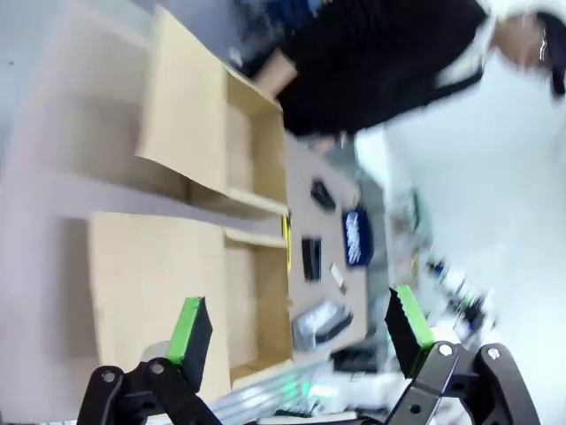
Input: what's the real distance the spot at pixel (x=126, y=202) to the spot at pixel (x=301, y=342)
In inches, please. Round it.
Output: 20 in
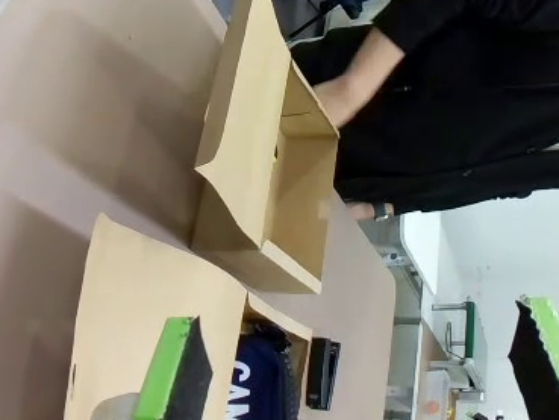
Input: what's the real distance the spot at pixel (x=126, y=191) to the spot at pixel (x=517, y=155)
In inches, please. Round it.
Output: 28 in
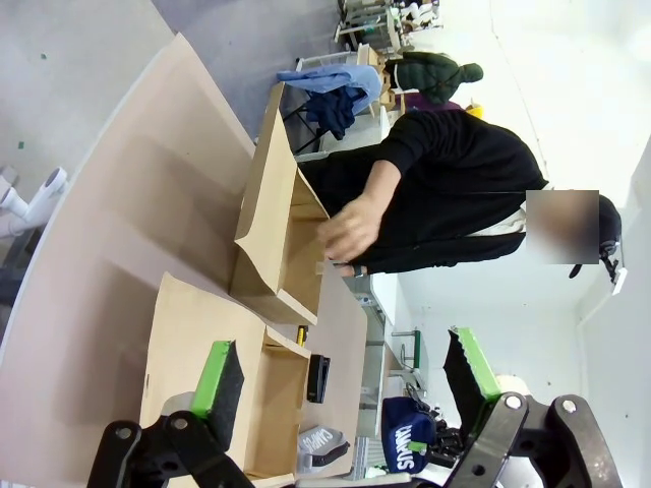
Input: what's the real distance the spot at pixel (x=589, y=271) to the spot at pixel (x=641, y=249)
In inches, please. Round it.
Output: 29 in
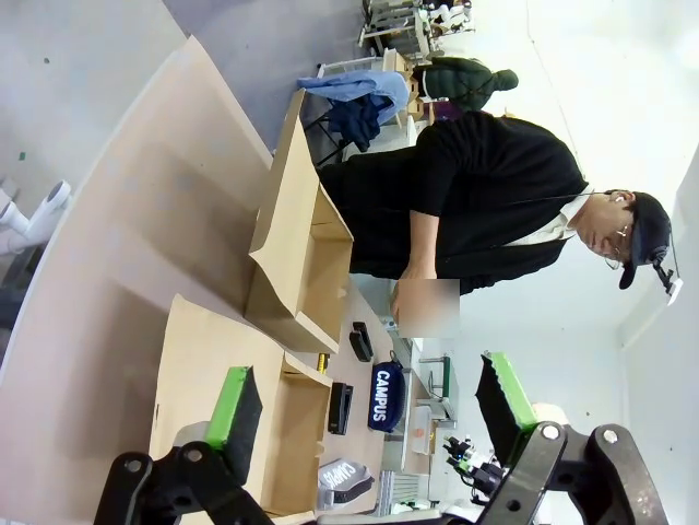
Input: what's the real distance the spot at pixel (x=128, y=149) to the spot at pixel (x=437, y=82)
In inches, please. Round it.
Output: 123 in
